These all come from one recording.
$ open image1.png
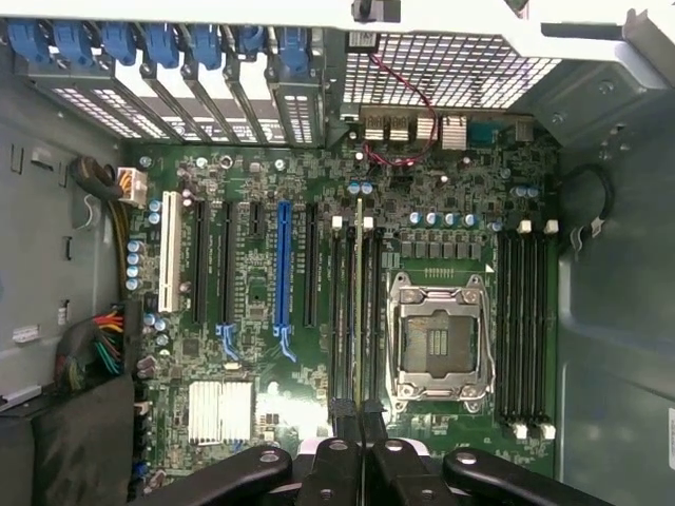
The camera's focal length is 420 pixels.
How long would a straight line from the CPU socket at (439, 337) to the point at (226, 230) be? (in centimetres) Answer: 17.4 cm
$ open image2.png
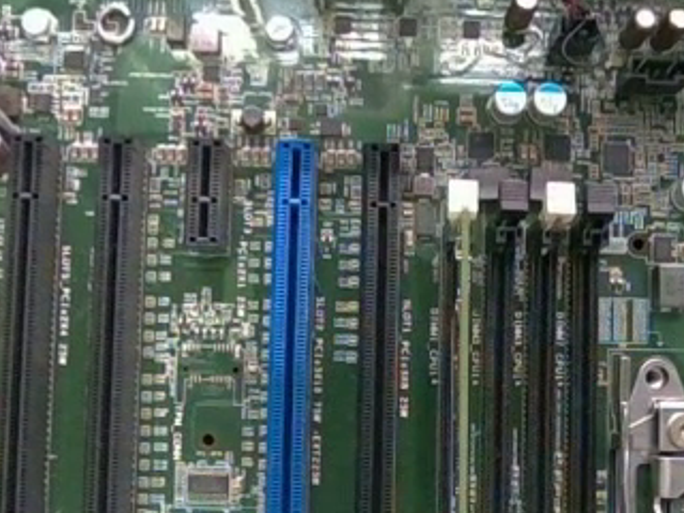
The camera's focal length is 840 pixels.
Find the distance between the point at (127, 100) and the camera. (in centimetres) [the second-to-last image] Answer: 23.1 cm
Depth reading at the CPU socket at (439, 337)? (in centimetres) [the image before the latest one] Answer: 30.7 cm
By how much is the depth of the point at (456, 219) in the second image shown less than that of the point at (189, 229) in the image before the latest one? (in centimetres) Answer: 11.8 cm
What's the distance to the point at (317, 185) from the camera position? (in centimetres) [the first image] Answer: 31.1 cm
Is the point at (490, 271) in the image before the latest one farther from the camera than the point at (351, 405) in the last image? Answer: yep
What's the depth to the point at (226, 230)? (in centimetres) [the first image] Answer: 30.0 cm
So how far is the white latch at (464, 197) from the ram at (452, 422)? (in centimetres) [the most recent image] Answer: 5.4 cm
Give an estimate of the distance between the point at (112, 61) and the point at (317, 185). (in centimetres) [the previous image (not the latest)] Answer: 15.2 cm
